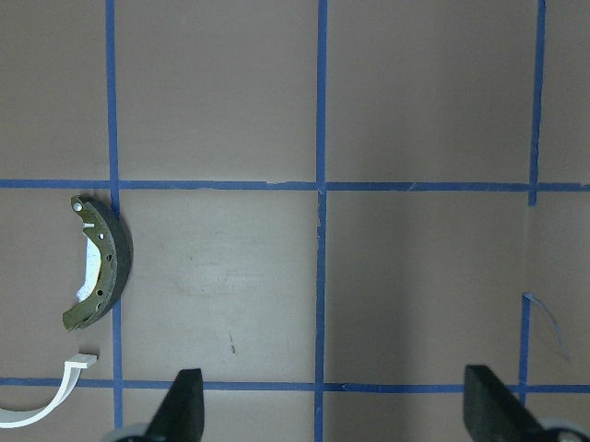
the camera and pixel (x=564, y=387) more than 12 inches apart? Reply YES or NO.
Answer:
YES
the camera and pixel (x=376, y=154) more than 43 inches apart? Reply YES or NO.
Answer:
NO
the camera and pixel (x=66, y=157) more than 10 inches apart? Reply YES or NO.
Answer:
YES
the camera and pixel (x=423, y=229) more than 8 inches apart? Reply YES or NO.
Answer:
YES
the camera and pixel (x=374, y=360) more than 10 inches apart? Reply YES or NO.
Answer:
YES
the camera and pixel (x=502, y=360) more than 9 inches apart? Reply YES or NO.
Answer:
YES
